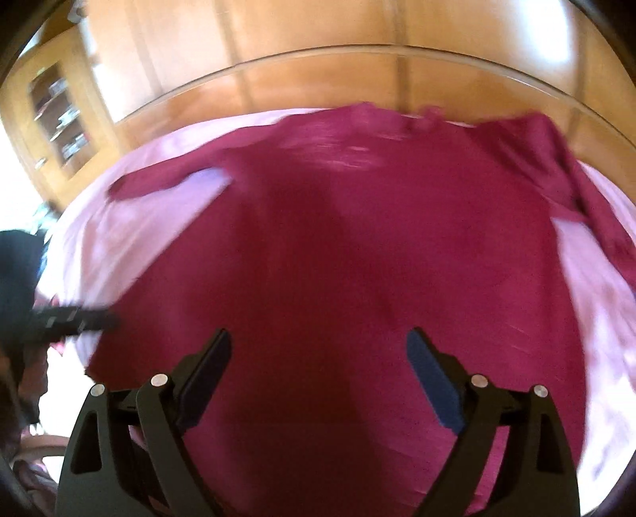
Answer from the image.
(1) 10 in: is pixel (304, 211) farther than that from the camera?
Solution: No.
(2) Checking: how far is pixel (264, 277) from my camera right now? Round it.
Solution: Its depth is about 6 in.
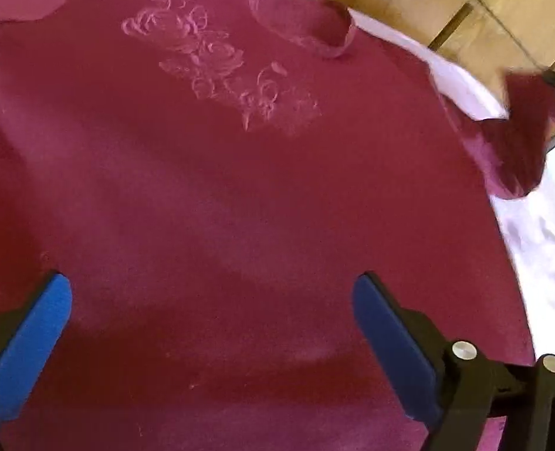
(3) 7 in: is pixel (131, 263) farther than that from the camera?
Solution: No.
(4) Checking: how far is pixel (362, 216) from my camera right now? Round it.
Solution: Its depth is about 8 in.
